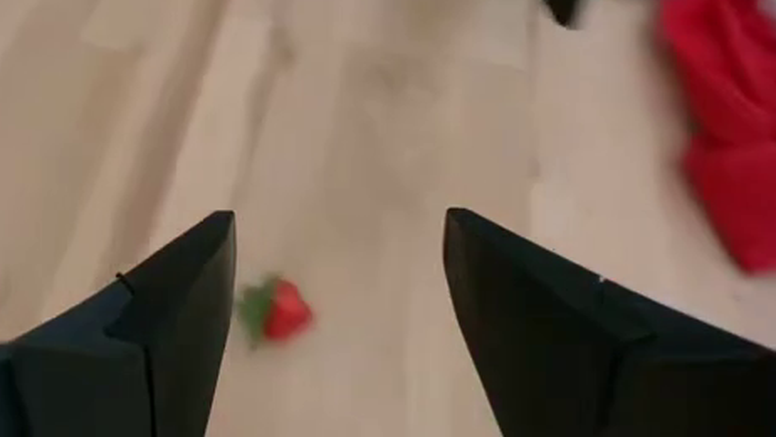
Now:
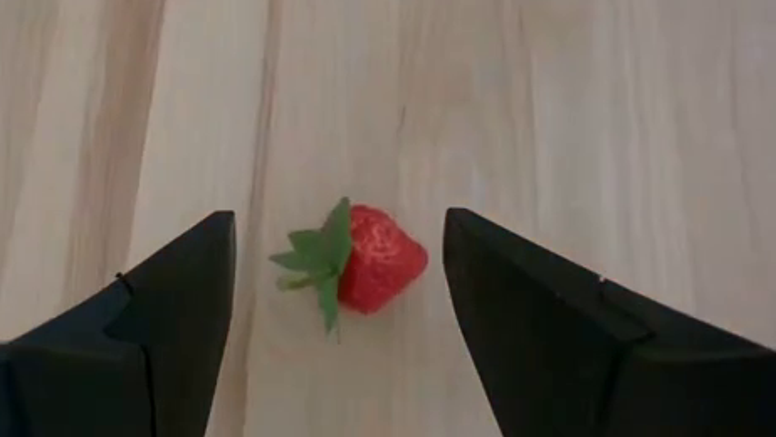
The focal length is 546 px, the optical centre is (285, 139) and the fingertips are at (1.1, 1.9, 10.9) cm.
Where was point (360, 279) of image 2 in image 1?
[278, 320]
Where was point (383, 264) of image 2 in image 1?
[291, 314]
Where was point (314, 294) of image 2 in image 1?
[247, 330]
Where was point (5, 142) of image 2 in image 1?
[66, 204]
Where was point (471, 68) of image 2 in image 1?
[358, 211]
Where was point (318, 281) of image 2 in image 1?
[252, 319]
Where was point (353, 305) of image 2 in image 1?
[270, 335]
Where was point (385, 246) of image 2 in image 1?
[293, 303]
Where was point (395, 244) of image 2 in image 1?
[298, 303]
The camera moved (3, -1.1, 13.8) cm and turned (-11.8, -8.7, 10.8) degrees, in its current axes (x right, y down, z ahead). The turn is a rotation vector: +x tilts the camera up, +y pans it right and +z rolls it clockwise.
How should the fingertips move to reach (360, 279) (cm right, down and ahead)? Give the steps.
In image 1: (278, 320)
Lens distortion: small
Without the rotation = (278, 320) rotated by (11.8, 8.7, -10.8) degrees = (382, 194)
Parallax in y = 194 − 279 = -85 px
Pixels from centre = 194 − 139 = 55 px
Depth = (focal length × move down − pixels from centre × move ahead) ÷ parallax = (546 × (-1.1) − 55 × 13.8) ÷ (-85) = (-600.6 − 759) ÷ (-85) = -1359.6 ÷ (-85) = 16.0 cm
Right of the camera = (x − centre x) × depth ÷ focal length = (360 − 285) × 16.0 ÷ 546 = 2.2 cm
Down from the camera = (y − centre y) × depth ÷ focal length = (279 − 139) × 16.0 ÷ 546 = 4.1 cm
Offset = (right, down, depth) − fingertips = (2.2, 4.1, 16.0) − (1.1, 1.9, 10.9) = (1.1, 2.2, 5.1) cm
If I closed now, would that point be between the fingertips? no
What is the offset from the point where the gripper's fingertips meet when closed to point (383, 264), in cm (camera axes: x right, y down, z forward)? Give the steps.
In image 1: (291, 314)
Lens distortion: small
Without the rotation = (291, 314) rotated by (11.8, 8.7, -10.8) degrees = (394, 187)
Parallax in y = 187 − 264 = -77 px
Pixels from centre = 187 − 139 = 48 px
Depth = (focal length × move down − pixels from centre × move ahead) ÷ parallax = (546 × (-1.1) − 48 × 13.8) ÷ (-77) = (-600.6 − 662.4) ÷ (-77) = -1263 ÷ (-77) = 16.4 cm
Right of the camera = (x − centre x) × depth ÷ focal length = (383 − 285) × 16.4 ÷ 546 = 2.9 cm
Down from the camera = (y − centre y) × depth ÷ focal length = (264 − 139) × 16.4 ÷ 546 = 3.8 cm
Offset = (right, down, depth) − fingertips = (2.9, 3.8, 16.4) − (1.1, 1.9, 10.9) = (1.8, 1.9, 5.5) cm
If I closed now, would that point be between the fingertips? no
